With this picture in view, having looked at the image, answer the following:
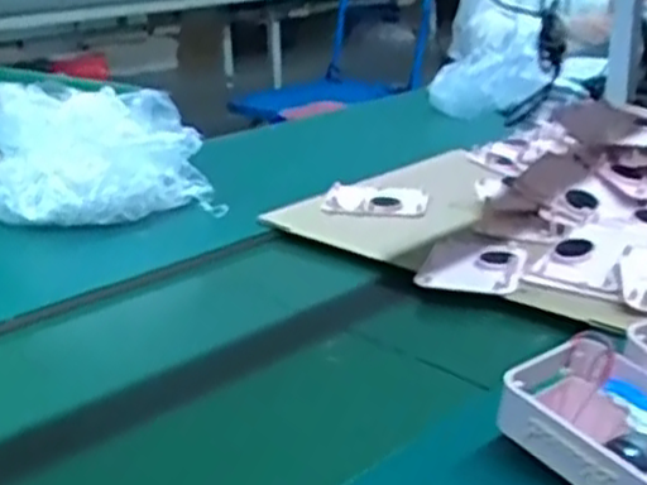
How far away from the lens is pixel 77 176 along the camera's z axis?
1.07 metres

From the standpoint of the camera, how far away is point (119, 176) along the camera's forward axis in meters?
1.08

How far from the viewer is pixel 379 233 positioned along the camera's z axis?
3.602ft

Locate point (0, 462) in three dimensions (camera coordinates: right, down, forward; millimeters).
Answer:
(-256, 175, 706)

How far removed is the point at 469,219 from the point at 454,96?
60.3 centimetres

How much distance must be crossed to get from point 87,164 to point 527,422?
0.67 m

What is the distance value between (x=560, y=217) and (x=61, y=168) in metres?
0.58

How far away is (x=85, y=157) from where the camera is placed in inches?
42.54

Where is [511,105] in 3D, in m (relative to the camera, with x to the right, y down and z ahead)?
(0.329, -0.241, 1.598)

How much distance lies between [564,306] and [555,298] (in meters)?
0.01

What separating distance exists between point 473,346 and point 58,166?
1.862 feet

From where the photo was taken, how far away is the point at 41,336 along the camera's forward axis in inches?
33.38

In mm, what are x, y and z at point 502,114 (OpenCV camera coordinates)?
(307, -221, 1566)

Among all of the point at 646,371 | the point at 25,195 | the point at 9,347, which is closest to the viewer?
the point at 646,371

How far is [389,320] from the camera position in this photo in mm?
813

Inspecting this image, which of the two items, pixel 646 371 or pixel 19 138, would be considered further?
pixel 19 138

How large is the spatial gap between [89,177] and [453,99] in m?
0.78

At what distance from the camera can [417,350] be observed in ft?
2.53

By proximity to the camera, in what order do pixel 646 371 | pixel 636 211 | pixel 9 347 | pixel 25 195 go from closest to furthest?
pixel 646 371 → pixel 9 347 → pixel 636 211 → pixel 25 195

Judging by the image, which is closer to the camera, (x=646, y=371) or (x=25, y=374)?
(x=646, y=371)

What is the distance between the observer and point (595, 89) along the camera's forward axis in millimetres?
1642

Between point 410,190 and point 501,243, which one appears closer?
point 501,243

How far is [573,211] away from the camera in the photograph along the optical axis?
972mm
